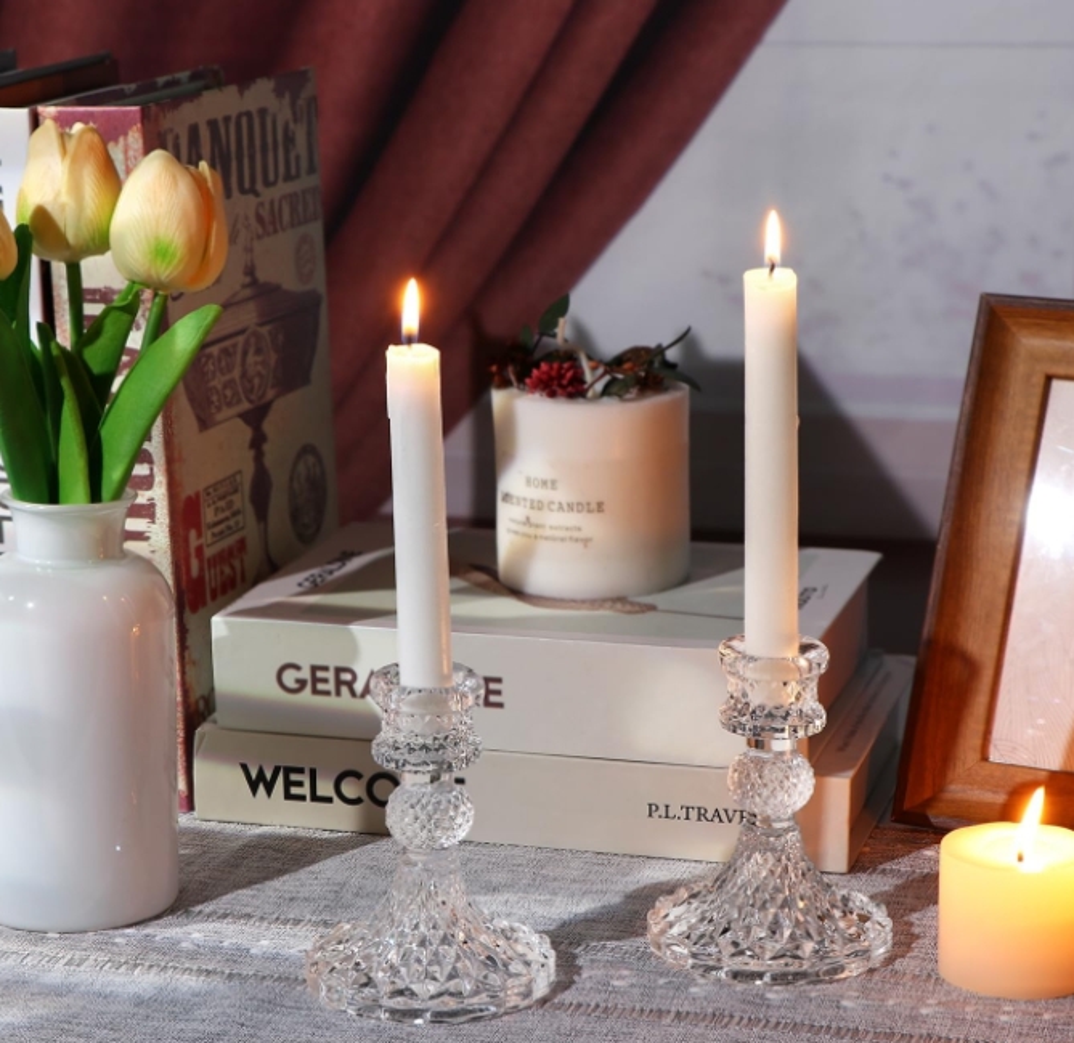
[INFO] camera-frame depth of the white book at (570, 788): 40.4 inches.
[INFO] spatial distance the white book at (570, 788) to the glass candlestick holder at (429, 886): 4.6 inches.
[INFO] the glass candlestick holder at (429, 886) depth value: 36.4 inches.
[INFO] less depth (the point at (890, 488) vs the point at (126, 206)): The point at (126, 206).
